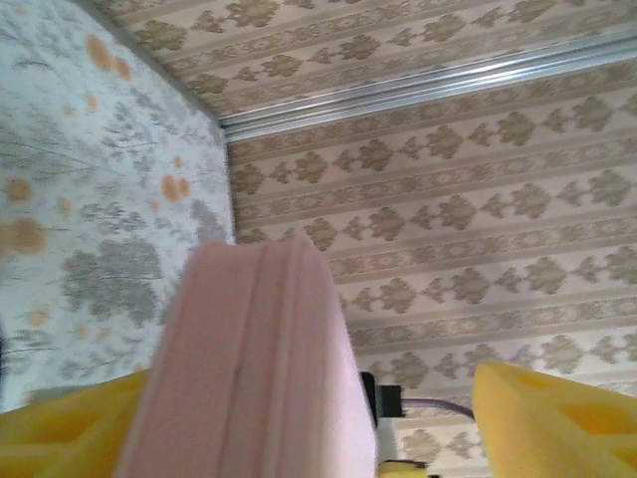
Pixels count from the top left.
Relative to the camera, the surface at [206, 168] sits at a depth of 67.7 cm.
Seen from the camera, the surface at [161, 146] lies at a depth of 54.4 cm.
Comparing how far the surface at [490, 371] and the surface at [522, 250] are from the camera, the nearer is the surface at [490, 371].
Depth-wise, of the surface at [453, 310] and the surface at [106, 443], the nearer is the surface at [106, 443].
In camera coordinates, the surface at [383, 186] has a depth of 77.1 cm.
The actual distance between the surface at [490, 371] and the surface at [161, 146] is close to 55.2 cm.
